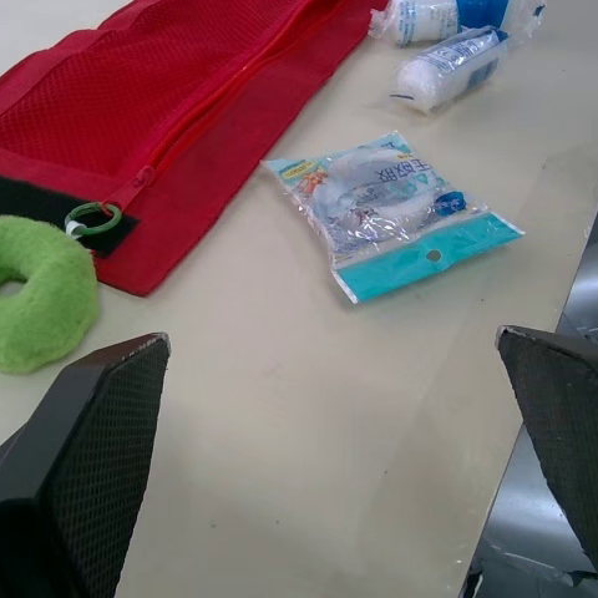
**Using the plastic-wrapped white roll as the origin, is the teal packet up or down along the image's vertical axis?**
down

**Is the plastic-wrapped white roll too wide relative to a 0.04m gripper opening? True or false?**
false

